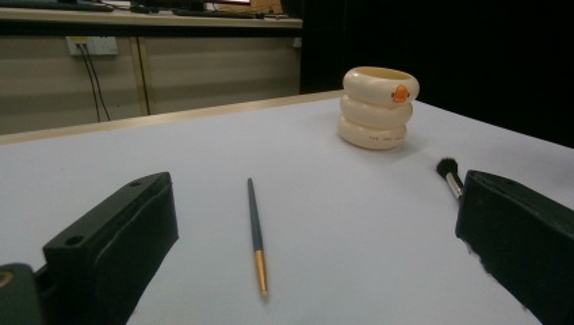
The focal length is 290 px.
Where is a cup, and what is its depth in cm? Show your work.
Location: (381, 88)
Edges: (339, 103), (412, 113)
Size in pixels = √((412 - 339)² + (113 - 103)²) = 74 px
True size ≈ 9.8 cm
Distance from the camera = focal length · true size / size in pixels = 290 · 9.8 / 74 = 38.4 cm
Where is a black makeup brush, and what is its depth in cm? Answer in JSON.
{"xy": [447, 167], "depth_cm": 35.3}
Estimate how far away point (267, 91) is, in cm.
184.6
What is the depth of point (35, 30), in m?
0.84
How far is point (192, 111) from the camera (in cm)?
55.4
